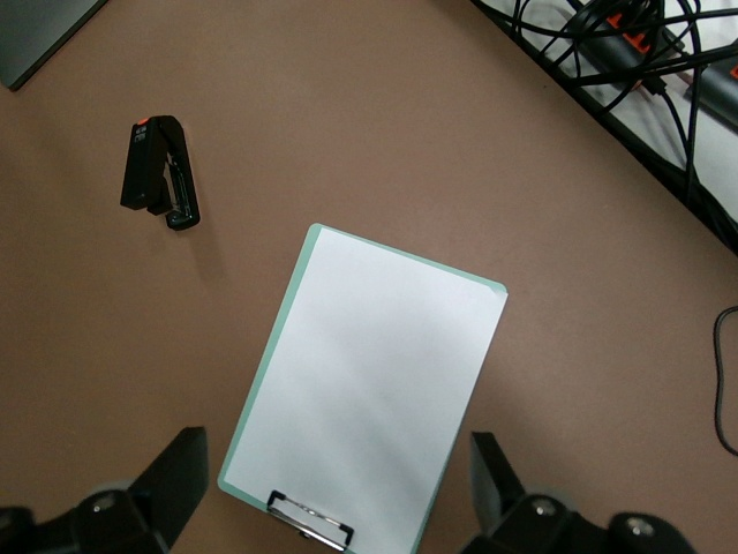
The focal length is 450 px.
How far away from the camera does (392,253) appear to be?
1.552 ft

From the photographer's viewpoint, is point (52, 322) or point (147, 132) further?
point (52, 322)

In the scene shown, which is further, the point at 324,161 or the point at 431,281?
the point at 324,161

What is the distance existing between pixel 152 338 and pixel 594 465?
19.30 inches

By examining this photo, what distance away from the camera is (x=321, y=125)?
51.0 cm

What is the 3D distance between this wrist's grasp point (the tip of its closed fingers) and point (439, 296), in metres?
0.307

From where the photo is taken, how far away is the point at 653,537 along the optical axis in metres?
0.092

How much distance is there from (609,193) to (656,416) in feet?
0.698

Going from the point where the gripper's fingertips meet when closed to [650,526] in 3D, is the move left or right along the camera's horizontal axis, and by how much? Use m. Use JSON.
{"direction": "right", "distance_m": 0.070}

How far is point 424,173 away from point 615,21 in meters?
0.230

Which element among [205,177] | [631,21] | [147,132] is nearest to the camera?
[631,21]

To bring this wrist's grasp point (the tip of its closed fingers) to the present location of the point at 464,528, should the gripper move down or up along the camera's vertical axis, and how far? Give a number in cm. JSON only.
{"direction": "down", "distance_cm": 18.0}

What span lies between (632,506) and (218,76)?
2.101ft

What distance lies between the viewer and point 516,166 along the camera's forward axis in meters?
0.457

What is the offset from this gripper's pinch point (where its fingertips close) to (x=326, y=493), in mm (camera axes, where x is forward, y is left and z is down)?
(293, 35, 160)

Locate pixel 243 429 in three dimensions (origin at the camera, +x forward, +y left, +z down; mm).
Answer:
(486, 140, 165)

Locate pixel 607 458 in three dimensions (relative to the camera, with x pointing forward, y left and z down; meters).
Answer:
(0.407, -0.217, 0.165)

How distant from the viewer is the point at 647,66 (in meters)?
0.398

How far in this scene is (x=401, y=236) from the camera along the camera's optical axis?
474mm

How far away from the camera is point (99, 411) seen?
0.530 meters

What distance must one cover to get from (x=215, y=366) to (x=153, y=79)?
37.7cm

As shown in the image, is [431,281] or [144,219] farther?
[144,219]

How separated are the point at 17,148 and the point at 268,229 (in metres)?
0.398

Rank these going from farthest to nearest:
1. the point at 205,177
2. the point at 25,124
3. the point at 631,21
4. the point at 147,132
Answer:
the point at 25,124 > the point at 205,177 > the point at 147,132 > the point at 631,21

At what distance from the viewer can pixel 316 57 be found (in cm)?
52.2

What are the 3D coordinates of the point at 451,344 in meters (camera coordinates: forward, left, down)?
(0.448, -0.080, 0.066)

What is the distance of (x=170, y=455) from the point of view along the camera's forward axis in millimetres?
128
